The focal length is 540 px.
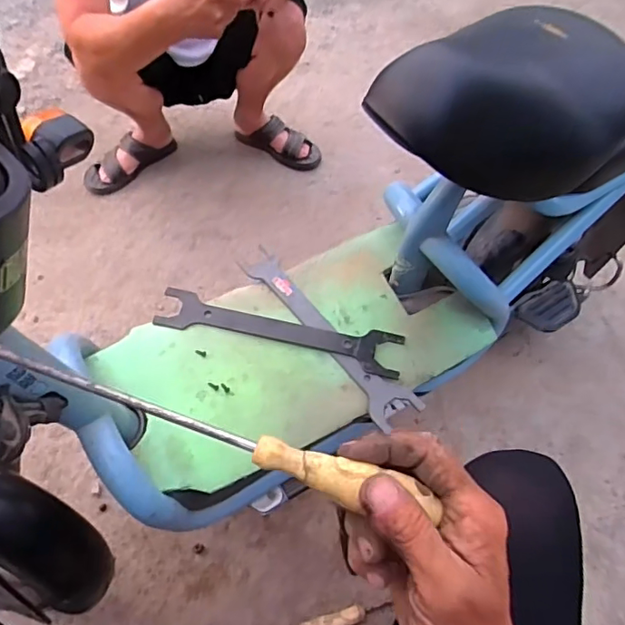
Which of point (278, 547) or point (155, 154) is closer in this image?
point (278, 547)

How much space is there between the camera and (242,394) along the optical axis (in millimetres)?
700

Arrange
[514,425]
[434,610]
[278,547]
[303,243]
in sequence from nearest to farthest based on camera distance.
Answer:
[434,610] < [278,547] < [514,425] < [303,243]

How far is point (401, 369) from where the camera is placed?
0.737m

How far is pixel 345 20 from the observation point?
1986mm

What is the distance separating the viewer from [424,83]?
0.481m

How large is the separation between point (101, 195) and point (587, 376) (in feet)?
4.031

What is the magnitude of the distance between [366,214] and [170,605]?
37.87 inches

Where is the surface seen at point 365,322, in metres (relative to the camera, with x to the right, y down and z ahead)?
(0.075, 0.015, 0.765)

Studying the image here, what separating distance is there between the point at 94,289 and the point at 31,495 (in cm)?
66.6

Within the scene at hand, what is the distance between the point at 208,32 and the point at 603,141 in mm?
617

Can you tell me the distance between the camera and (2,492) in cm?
63.7

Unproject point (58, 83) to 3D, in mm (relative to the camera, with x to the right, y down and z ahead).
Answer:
(-791, -714, 1750)

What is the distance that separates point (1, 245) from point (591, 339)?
3.693 ft

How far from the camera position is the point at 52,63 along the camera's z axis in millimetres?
1808

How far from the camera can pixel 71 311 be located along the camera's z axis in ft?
3.940

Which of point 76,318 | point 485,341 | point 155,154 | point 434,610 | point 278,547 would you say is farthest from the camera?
point 155,154

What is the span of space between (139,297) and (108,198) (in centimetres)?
35.4

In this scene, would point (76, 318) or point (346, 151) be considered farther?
point (346, 151)

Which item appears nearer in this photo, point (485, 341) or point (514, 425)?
point (485, 341)

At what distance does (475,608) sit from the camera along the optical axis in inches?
9.75

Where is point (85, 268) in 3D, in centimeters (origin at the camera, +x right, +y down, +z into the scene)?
(-52.3, -10.1, 127.1)

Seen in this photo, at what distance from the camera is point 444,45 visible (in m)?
0.481
